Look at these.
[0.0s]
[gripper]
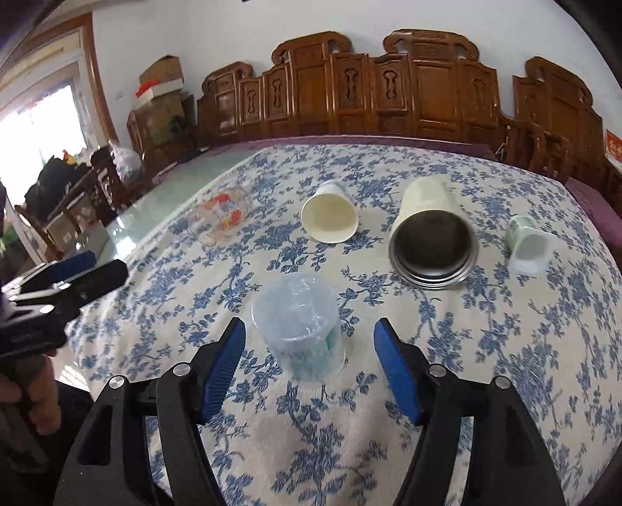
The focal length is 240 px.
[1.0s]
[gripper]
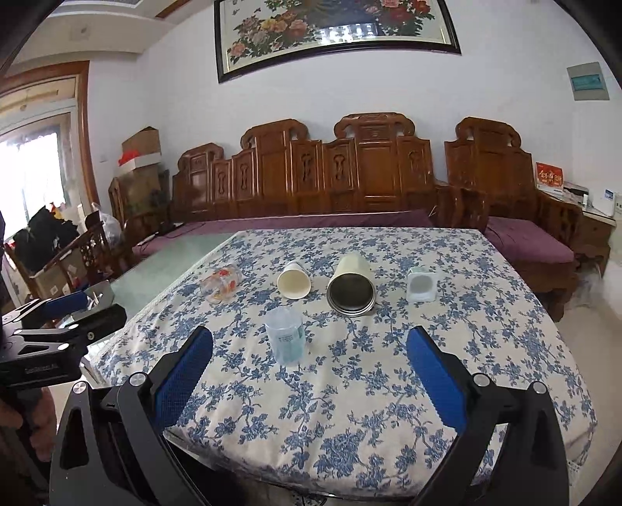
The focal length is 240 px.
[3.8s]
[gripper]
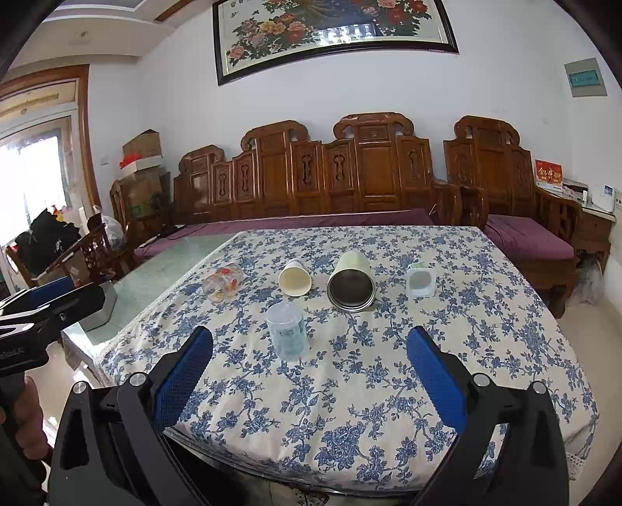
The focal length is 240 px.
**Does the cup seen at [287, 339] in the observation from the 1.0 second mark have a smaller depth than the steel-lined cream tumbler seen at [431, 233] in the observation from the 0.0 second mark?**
No

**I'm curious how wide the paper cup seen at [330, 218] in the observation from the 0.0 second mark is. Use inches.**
Approx. 2.8 in

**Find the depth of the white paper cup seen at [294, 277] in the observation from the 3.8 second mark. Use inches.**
Approx. 20.6 in

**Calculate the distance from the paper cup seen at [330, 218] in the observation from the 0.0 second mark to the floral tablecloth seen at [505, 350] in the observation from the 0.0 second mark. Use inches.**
Approx. 10.1 in

